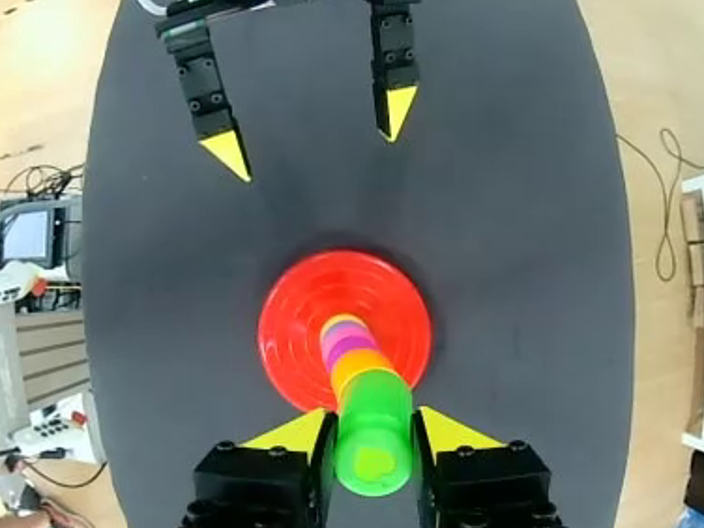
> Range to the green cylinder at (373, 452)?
Approx. 10.2 centimetres
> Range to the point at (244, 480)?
Approx. 7.5 centimetres
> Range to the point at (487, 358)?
Approx. 40.5 centimetres
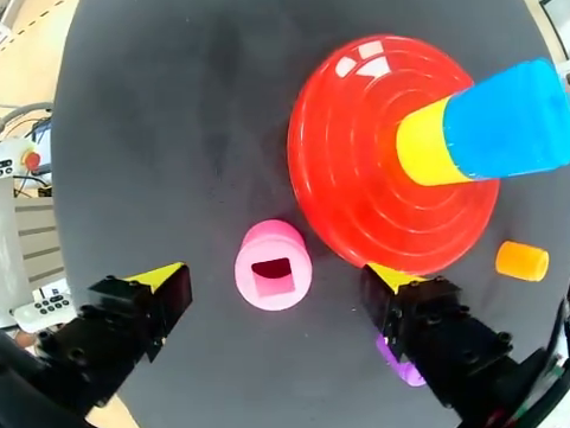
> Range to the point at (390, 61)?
Approx. 12.9 centimetres
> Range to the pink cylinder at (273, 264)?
Approx. 11.3 centimetres
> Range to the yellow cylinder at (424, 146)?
Approx. 11.1 centimetres
